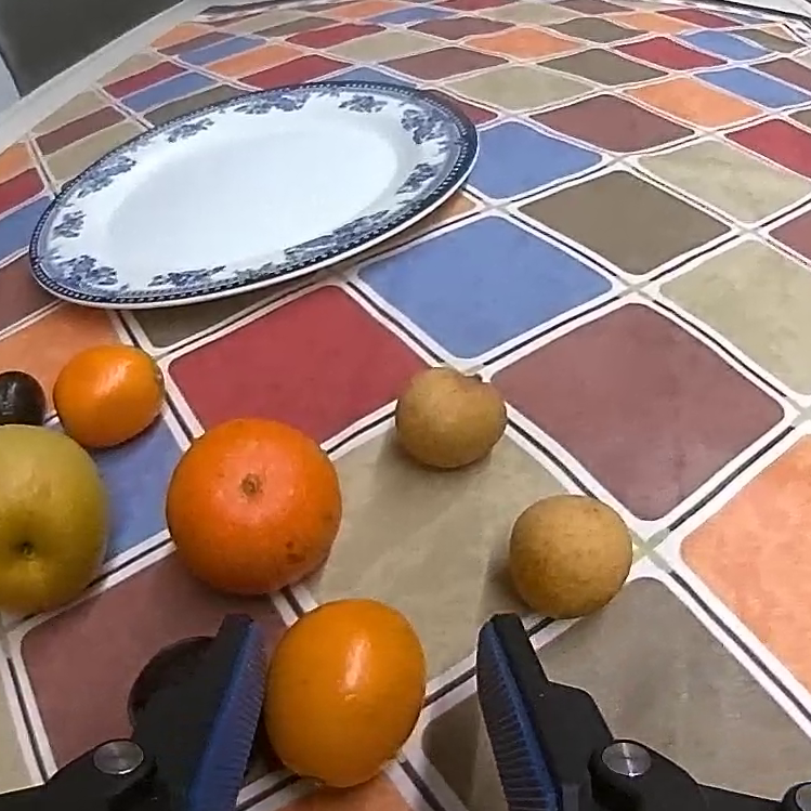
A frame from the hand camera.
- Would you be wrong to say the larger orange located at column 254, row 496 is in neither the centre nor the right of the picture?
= no
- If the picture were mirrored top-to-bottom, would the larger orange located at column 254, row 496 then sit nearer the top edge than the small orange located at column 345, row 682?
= no
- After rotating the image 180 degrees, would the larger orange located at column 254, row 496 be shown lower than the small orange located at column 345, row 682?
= yes
